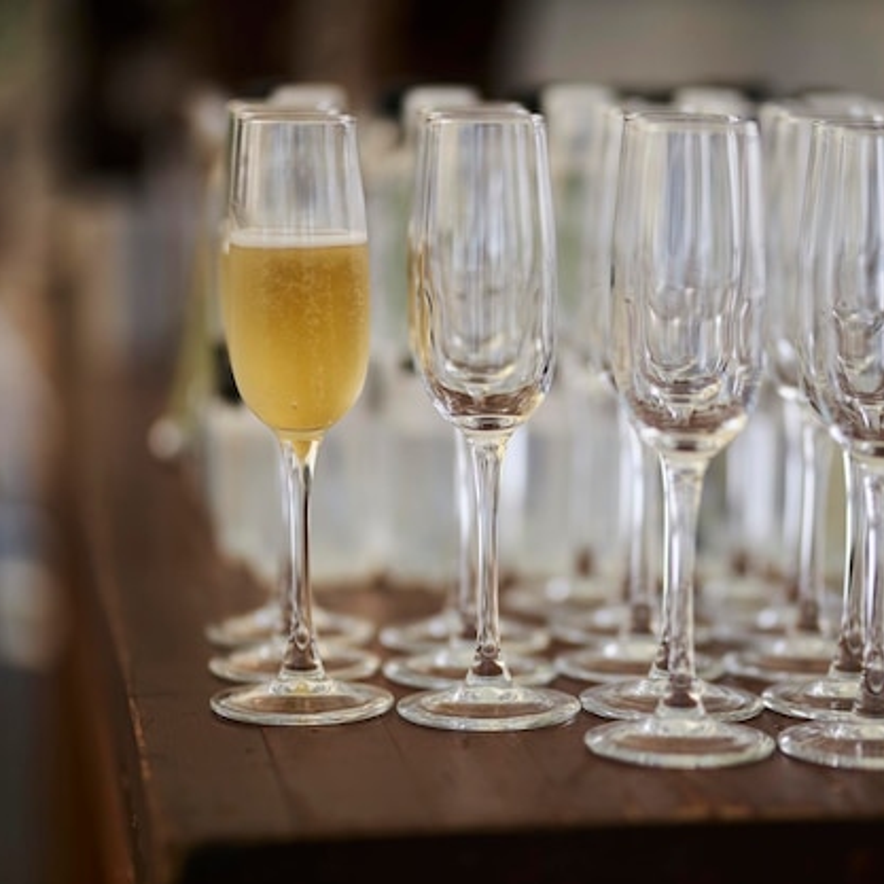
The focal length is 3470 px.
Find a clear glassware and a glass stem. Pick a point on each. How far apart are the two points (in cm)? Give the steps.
Clear glassware: at (687, 384), depth ≈ 114.9 cm
Glass stem: at (876, 586), depth ≈ 116.3 cm
Difference in the image plane ≈ 9.3 cm
Depth difference = 116.3 - 114.9 = 1.4 cm
Straight-line distance = √(difference in the image plane² + depth difference²) = √(9.3² + 1.4²) = 9.4 cm
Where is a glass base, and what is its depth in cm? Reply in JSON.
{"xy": [872, 745], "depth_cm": 115.6}
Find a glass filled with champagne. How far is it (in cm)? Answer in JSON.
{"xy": [299, 357], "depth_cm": 121.3}
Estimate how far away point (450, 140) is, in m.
1.169
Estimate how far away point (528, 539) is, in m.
1.489
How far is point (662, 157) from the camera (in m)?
1.138
